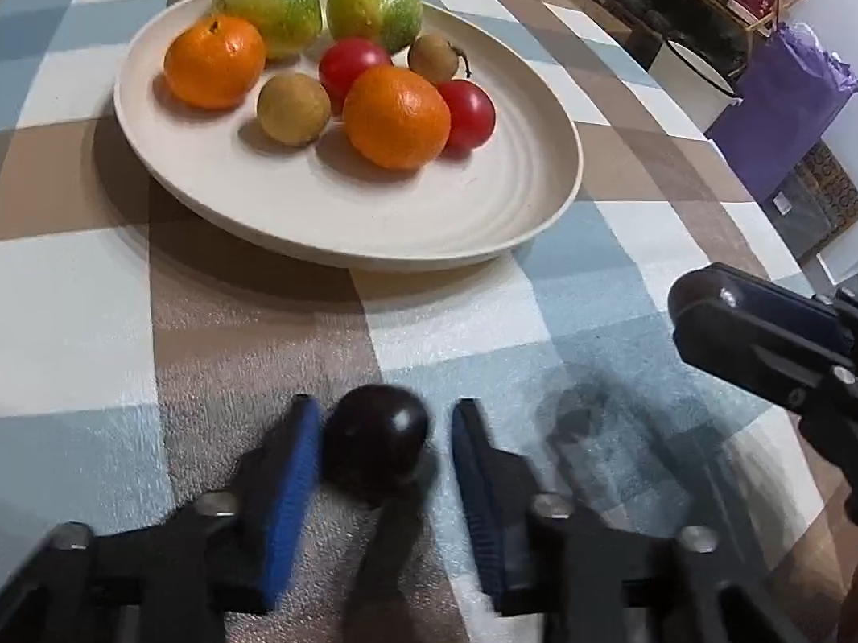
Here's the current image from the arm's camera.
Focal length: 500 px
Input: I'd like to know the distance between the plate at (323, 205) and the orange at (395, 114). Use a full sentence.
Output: The segment joining the plate at (323, 205) and the orange at (395, 114) has a length of 4.6 cm.
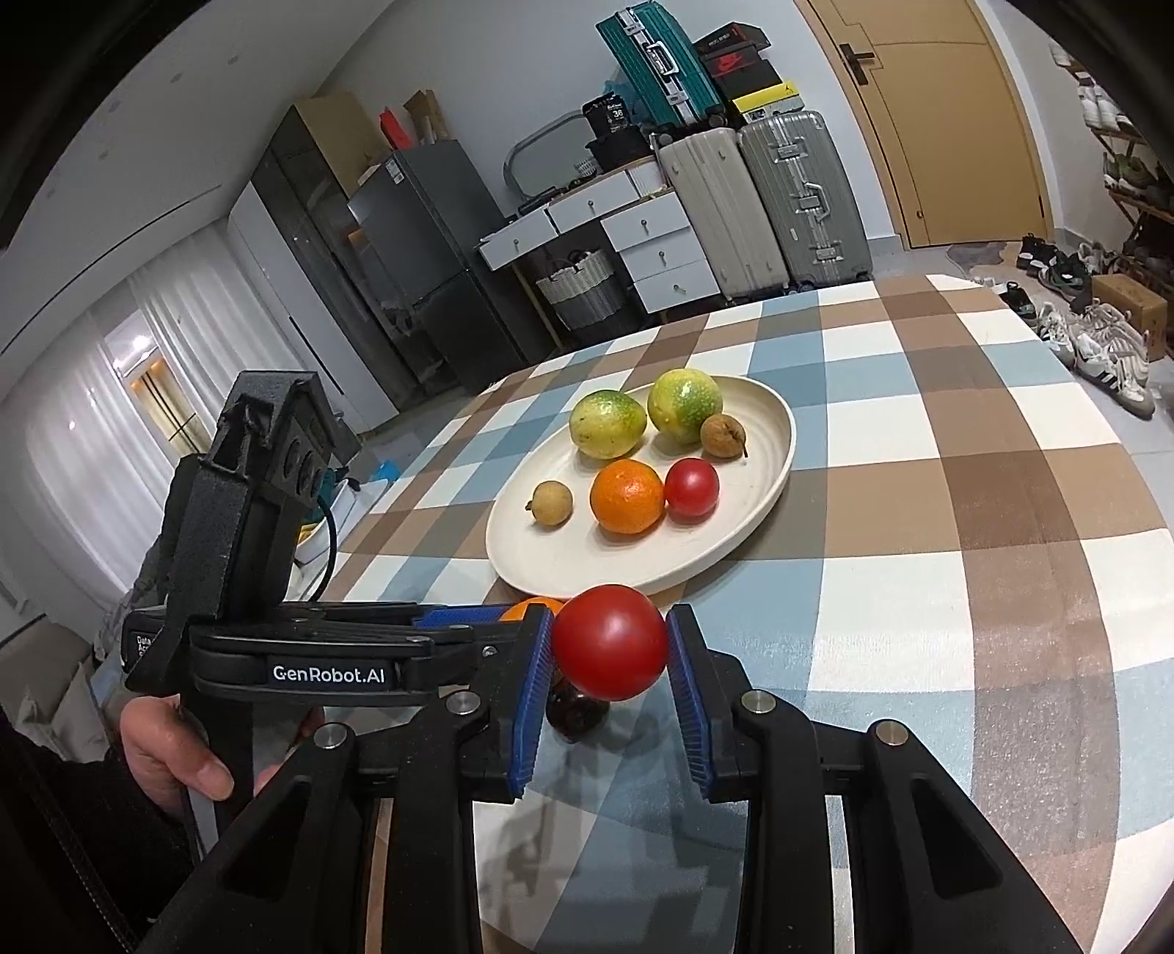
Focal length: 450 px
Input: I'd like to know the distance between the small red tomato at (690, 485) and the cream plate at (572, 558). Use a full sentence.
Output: The segment joining the small red tomato at (690, 485) and the cream plate at (572, 558) has a length of 8.2 cm.
